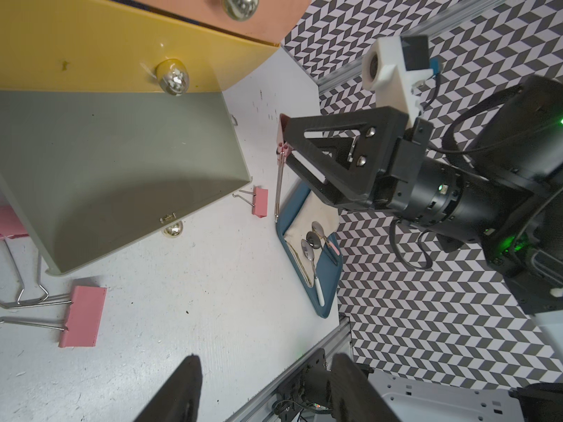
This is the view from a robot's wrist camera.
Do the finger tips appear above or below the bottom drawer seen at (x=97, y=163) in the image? In the image, the finger tips are below the bottom drawer seen at (x=97, y=163).
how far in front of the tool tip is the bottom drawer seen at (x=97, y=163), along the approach Depth-wise, along the approach, the bottom drawer seen at (x=97, y=163) lies in front of the fingers by 158 millimetres.
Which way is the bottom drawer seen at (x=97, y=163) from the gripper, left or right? The bottom drawer seen at (x=97, y=163) is positioned to the gripper's left.
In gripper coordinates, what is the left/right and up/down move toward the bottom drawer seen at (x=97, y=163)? The sideways and vertical offset from the gripper's axis to the bottom drawer seen at (x=97, y=163) is 145 millimetres left and 37 millimetres up.
